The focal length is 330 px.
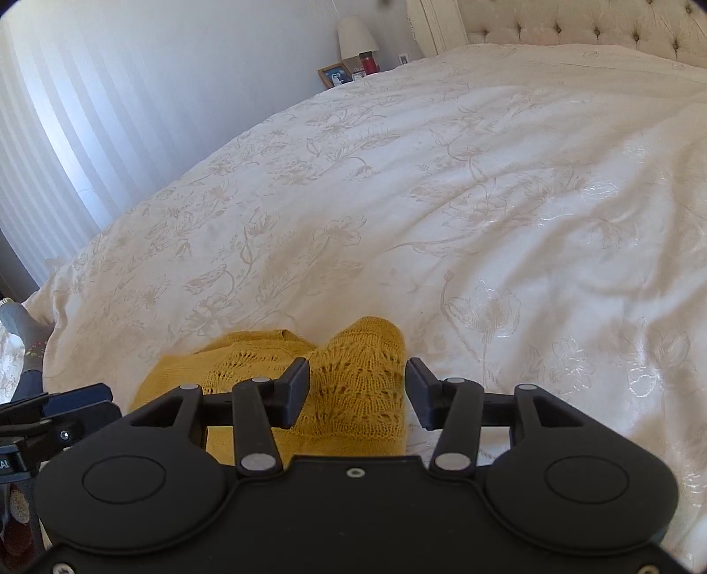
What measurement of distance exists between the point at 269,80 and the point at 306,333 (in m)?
1.67

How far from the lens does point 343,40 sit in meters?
1.40

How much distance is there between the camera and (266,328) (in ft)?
0.93

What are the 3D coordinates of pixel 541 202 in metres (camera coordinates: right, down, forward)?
(0.181, -0.087, 0.282)

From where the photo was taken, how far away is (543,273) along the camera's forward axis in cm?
22.0

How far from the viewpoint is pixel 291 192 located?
0.46 metres

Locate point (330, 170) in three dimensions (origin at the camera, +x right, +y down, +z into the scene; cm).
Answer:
(-4.1, -17.8, 46.8)

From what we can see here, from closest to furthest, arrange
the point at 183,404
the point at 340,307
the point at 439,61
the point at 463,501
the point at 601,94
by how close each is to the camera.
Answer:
the point at 463,501, the point at 183,404, the point at 340,307, the point at 601,94, the point at 439,61

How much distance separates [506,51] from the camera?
723 mm

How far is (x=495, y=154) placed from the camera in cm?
37.1

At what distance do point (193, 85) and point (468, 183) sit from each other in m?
1.50

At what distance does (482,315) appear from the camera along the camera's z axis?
21.4 centimetres

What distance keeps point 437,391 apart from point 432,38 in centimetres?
165.1

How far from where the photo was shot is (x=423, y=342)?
0.21 m

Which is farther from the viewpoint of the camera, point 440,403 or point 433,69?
point 433,69

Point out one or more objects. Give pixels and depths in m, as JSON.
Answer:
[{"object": "white floral-embroidered bed cover", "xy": [398, 199], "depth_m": 0.360}]

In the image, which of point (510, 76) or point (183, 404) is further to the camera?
point (510, 76)

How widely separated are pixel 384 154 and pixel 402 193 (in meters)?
0.12
